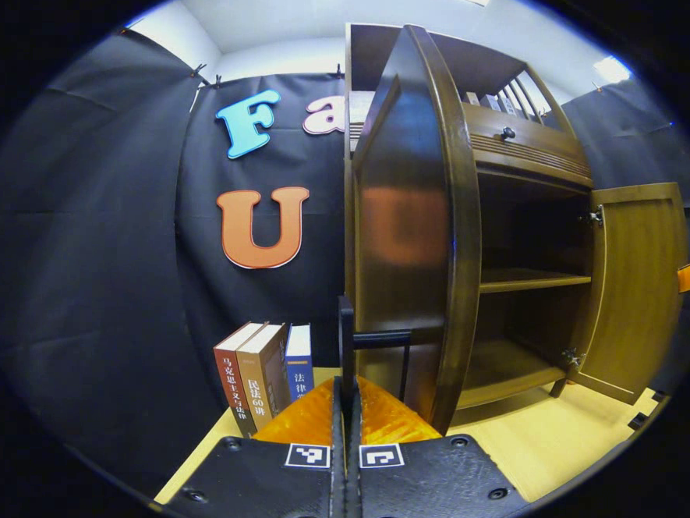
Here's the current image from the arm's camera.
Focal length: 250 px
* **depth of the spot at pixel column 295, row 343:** 36.1 cm.
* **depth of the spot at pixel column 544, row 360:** 44.6 cm.
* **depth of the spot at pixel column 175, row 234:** 70.3 cm.
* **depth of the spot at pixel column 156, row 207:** 57.9 cm.
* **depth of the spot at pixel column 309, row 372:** 31.9 cm.
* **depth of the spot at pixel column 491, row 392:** 37.7 cm.
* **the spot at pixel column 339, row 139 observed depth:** 76.5 cm.
